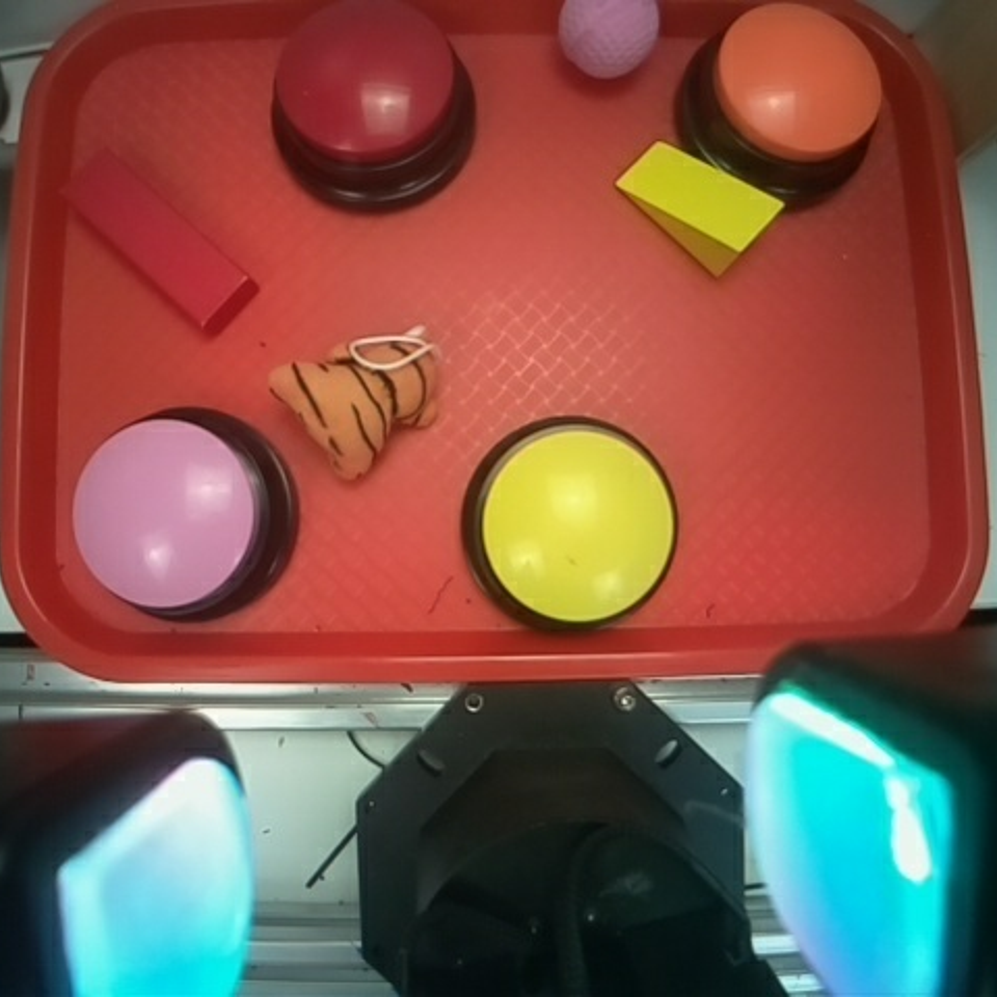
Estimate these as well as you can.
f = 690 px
Which way, left or right, should the red button be dragged across the image to reach the red block located at (156, 237)?
A: right
B: left
B
Would the red block located at (156, 237) be narrow enough to fit between fingers spread 1 cm apart?
A: Yes
B: No
B
